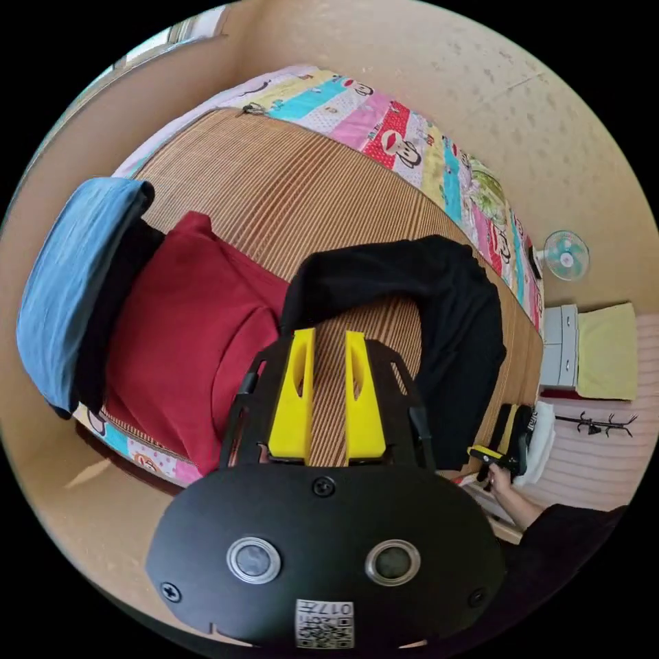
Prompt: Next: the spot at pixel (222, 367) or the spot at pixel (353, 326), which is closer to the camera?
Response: spot at pixel (222, 367)

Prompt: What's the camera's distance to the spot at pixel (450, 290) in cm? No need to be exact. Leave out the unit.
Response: 44

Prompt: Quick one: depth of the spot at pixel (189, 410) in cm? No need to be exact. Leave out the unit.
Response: 21

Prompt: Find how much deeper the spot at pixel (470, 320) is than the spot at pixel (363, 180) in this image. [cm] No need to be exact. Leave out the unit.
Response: 8

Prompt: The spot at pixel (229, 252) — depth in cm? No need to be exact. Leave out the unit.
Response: 27

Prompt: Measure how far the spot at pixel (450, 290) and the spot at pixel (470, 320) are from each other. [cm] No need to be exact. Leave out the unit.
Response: 12

